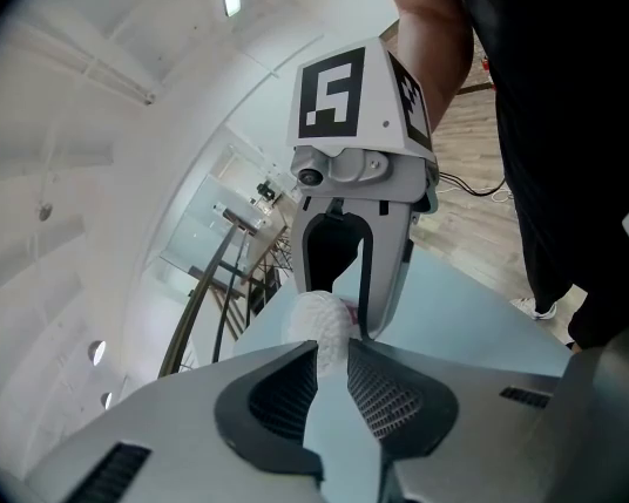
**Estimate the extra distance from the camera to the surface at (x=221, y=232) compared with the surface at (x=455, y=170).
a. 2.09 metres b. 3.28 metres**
b

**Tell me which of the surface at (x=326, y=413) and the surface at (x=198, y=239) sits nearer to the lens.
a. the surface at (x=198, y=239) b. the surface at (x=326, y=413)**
b

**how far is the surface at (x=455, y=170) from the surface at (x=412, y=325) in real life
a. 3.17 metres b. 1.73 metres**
b

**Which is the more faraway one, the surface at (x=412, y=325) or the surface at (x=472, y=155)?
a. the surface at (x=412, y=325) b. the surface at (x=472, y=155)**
b

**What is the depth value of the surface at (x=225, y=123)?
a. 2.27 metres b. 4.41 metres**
a

